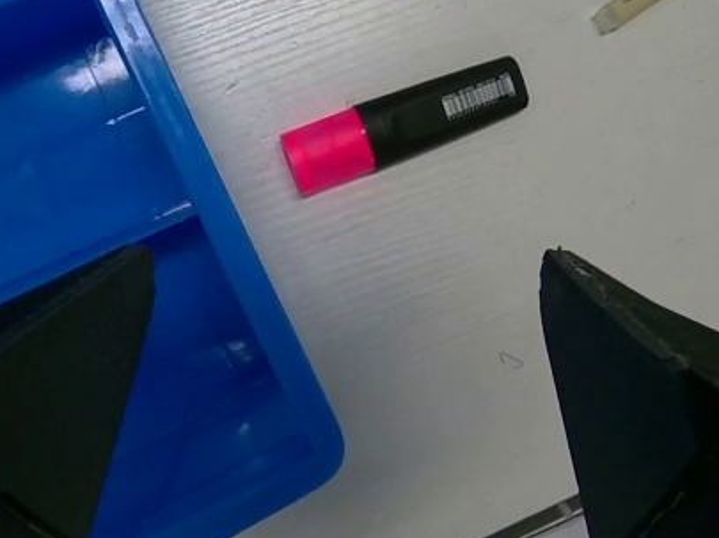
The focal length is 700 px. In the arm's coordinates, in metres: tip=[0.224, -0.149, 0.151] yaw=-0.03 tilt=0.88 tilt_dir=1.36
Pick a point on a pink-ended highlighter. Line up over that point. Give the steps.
Pink-ended highlighter: pixel (364, 139)
Going straight down, the gripper lands at: (284, 218)
Gap right in the image ≈ 0.030 m
Gap up in the image ≈ 0.032 m
Image right, in the arm's axes = (cos(yaw), sin(yaw)) = (cos(-0.03), sin(-0.03)) = (1.000, -0.030)
Image up, in the arm's axes = (-sin(yaw), cos(yaw)) = (0.030, 1.000)
Move = gap right × image right + gap up × image up = 0.030 × (1.000, -0.030) + 0.032 × (0.030, 1.000) = (0.031, 0.031) m
New position = tip + move = (0.224, -0.149) + (0.031, 0.031) = (0.255, -0.118) m
Length of the move = √(0.031² + 0.031²) = 0.044 m
Already lined up (within 0.02 m)? 0.044 ≥ 0.02, so no
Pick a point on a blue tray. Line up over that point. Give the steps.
Blue tray: pixel (4, 134)
Going straight down, the gripper lands at: (284, 218)
Gap right in the image ≈ -0.108 m
Gap up in the image ≈ 0.033 m
Image right, in the arm's axes = (cos(yaw), sin(yaw)) = (cos(-0.03), sin(-0.03)) = (1.000, -0.030)
Image up, in the arm's axes = (-sin(yaw), cos(yaw)) = (0.030, 1.000)
Move = gap right × image right + gap up × image up = -0.108 × (1.000, -0.030) + 0.033 × (0.030, 1.000) = (-0.107, 0.036) m
New position = tip + move = (0.224, -0.149) + (-0.107, 0.036) = (0.117, -0.113) m
Length of the move = √((-0.107)² + 0.036²) = 0.113 m
Already lined up (within 0.02 m)? 0.113 ≥ 0.02, so no
